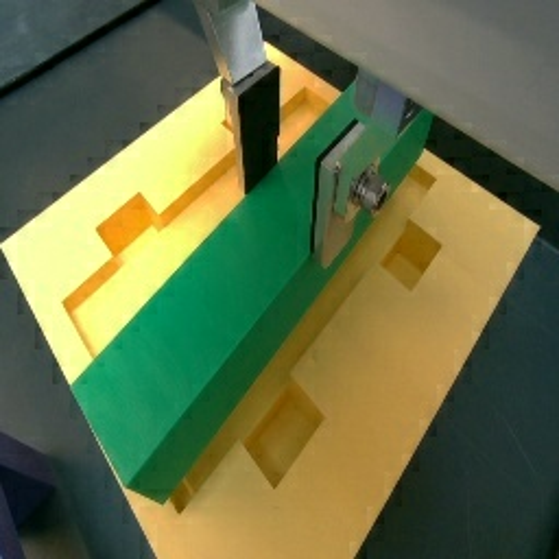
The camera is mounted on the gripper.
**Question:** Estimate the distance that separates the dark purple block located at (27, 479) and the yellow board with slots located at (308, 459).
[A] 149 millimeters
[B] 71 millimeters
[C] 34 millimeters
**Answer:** A

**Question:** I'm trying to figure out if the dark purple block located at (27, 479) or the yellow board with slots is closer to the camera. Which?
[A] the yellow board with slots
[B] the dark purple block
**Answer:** A

